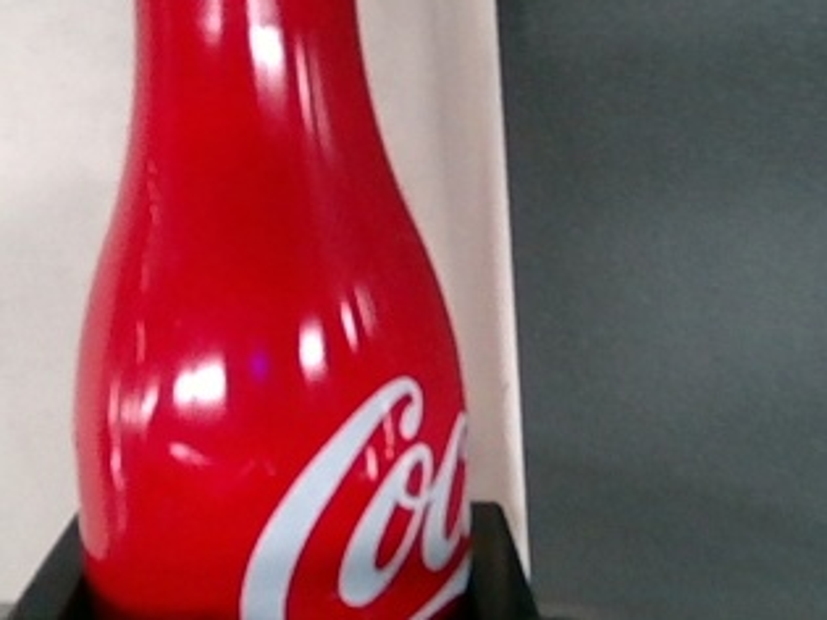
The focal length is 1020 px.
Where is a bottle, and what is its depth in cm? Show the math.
Location: (269, 398)
Edge pixels: (88, 305), (440, 289)
Apparent size = sqrt((440 - 88)^2 + (305 - 289)^2) = 352 px
Real size: about 4.2 cm
Distance from the camera = focal length * real size / apparent size = 1020 * 4.2 / 352 = 12.2 cm
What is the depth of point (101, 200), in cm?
19.3
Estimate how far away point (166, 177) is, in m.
0.116
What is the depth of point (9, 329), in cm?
19.6
